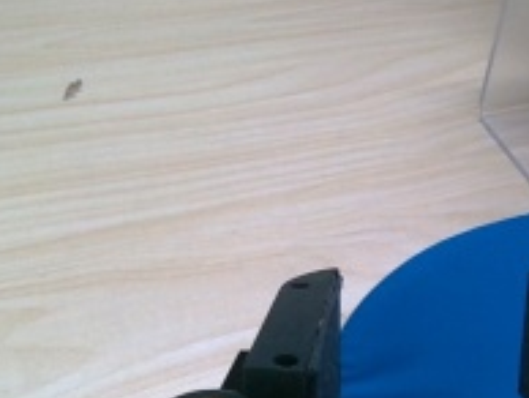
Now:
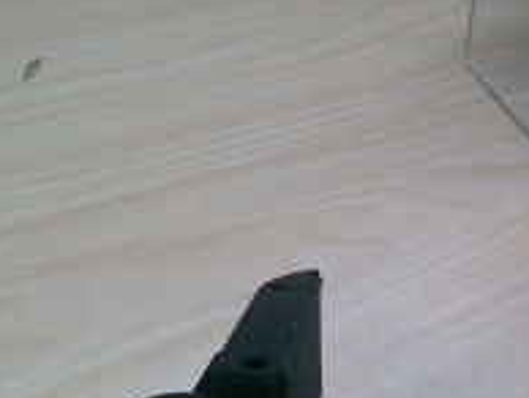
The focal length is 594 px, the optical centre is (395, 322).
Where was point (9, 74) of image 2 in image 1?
[51, 93]
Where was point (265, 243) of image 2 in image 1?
[290, 271]
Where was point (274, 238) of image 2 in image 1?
[298, 267]
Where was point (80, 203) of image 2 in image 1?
[117, 221]
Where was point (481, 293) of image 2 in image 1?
hidden
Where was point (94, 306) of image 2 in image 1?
[129, 320]
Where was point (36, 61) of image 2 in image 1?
[77, 82]
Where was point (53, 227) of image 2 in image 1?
[91, 242]
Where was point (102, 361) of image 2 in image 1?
[136, 371]
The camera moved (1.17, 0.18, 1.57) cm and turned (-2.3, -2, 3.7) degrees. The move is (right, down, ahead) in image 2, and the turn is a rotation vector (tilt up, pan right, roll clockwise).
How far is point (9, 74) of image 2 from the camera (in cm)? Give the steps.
Match in image 1: (51, 93)
Lens distortion: small
Corrected for the turn = (51, 93) rotated by (2.3, 2, -3.7) degrees = (58, 92)
Parallax in x = 58 − 9 = 49 px
Pixels from centre = 58 − 395 = -337 px
Depth = (focal length × move right − pixels from centre × move ahead) / parallax = (594 × 1.17 − (-337) × 1.57) / 49 = (694.98 − (-529.09)) / 49 = 1224.07 / 49 = 25.0 cm
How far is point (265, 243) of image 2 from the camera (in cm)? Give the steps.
Match in image 1: (290, 271)
Lens distortion: small
Corrected for the turn = (290, 271) rotated by (2.3, 2, -3.7) degrees = (307, 253)
Parallax in x = 307 − 265 = 42 px
Pixels from centre = 307 − 395 = -88 px
Depth = (focal length × move right − pixels from centre × move ahead) / parallax = (594 × 1.17 − (-88) × 1.57) / 42 = (694.98 − (-138.16)) / 42 = 833.14 / 42 = 19.8 cm
